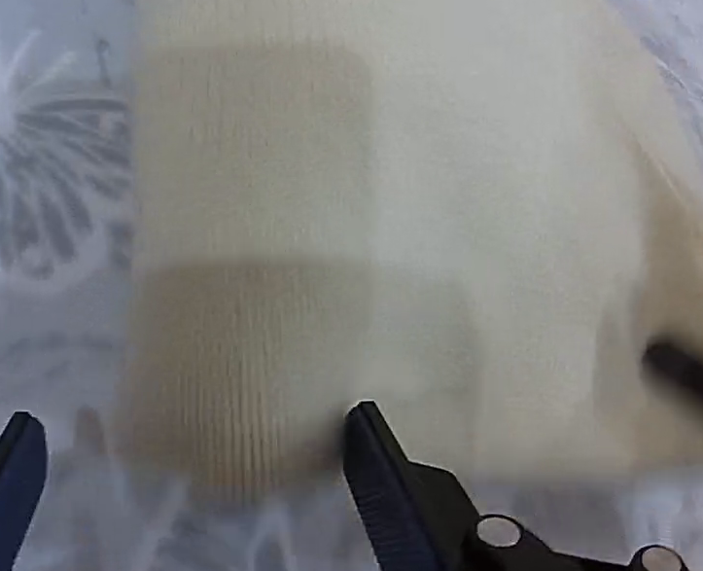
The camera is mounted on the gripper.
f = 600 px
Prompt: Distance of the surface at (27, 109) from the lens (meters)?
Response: 0.154 m

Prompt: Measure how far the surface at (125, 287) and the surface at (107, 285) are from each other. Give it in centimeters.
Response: 0.5 cm

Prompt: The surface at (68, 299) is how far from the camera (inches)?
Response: 5.8 in

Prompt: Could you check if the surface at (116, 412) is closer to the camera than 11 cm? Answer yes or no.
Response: no

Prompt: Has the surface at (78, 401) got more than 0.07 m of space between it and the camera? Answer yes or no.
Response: yes

